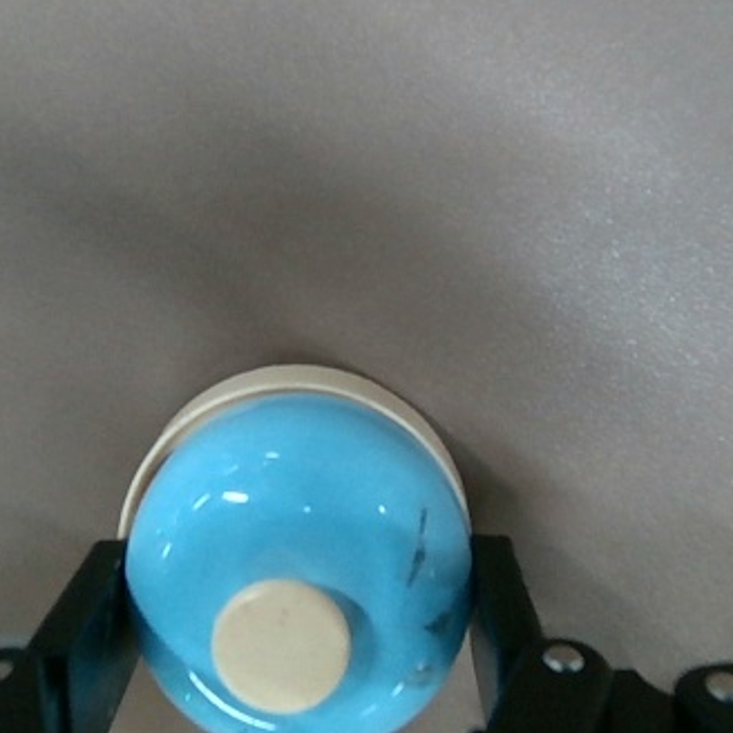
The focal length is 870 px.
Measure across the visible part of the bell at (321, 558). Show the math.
Actual size ≈ 5.3 cm
Edge pixels: (127, 576), (468, 546)
Size in the image = √((468 − 127)² + (576 − 546)²) = 342 px
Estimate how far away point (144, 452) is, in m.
0.169
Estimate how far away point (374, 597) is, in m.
0.125
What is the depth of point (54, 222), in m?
0.167
